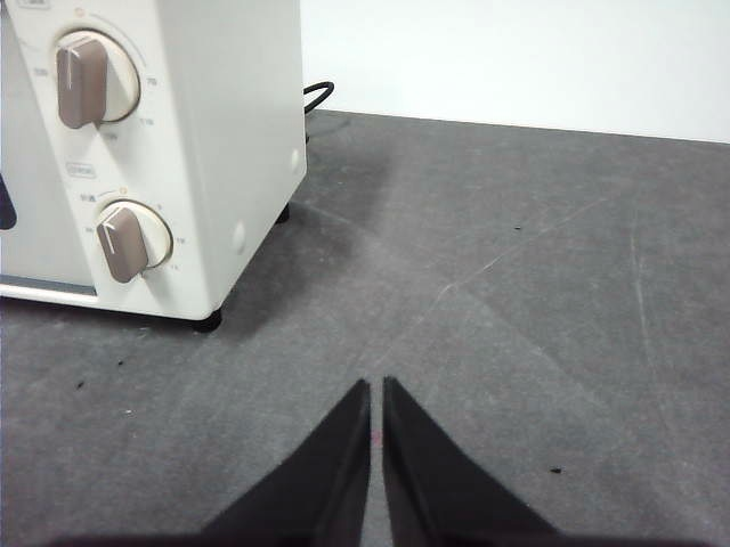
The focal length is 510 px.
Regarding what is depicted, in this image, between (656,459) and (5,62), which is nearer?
(5,62)

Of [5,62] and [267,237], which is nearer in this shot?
[5,62]

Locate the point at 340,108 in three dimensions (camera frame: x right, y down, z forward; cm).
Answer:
(-4.4, -21.5, 67.8)

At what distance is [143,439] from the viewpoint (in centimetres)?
24.4

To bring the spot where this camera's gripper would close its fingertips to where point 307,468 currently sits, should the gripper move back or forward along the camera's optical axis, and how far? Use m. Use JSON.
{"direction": "back", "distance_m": 0.042}

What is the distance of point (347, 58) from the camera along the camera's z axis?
0.64 m

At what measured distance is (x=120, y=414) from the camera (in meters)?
0.26

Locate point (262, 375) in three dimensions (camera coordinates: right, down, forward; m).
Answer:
(-0.061, 0.057, 0.281)

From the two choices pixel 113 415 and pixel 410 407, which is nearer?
pixel 410 407

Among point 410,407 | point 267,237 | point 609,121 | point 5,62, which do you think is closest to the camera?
point 410,407

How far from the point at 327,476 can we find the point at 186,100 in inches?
7.44

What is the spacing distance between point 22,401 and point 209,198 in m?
0.14

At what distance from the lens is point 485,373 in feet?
0.95

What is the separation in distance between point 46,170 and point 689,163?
0.61m

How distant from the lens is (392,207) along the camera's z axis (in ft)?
1.50

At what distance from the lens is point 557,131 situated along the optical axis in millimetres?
654

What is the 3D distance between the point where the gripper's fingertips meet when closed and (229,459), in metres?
0.14

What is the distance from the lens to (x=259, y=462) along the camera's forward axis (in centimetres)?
23.7

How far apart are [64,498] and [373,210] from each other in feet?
1.01

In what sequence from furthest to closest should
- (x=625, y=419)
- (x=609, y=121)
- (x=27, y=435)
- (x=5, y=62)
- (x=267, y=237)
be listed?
(x=609, y=121) > (x=267, y=237) > (x=625, y=419) > (x=27, y=435) > (x=5, y=62)

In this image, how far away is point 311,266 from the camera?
0.37 metres

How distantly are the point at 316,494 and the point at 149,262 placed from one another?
211 millimetres

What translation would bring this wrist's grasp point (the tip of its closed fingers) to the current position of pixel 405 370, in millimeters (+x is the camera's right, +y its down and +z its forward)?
(17, 26, 166)

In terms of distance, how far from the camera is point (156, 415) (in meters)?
0.26

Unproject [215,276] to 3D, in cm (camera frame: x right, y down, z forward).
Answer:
(-8.4, 0.2, 27.1)

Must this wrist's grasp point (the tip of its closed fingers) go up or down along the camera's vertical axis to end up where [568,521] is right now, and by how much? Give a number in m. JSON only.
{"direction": "down", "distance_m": 0.077}

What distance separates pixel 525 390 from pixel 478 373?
2.6 cm
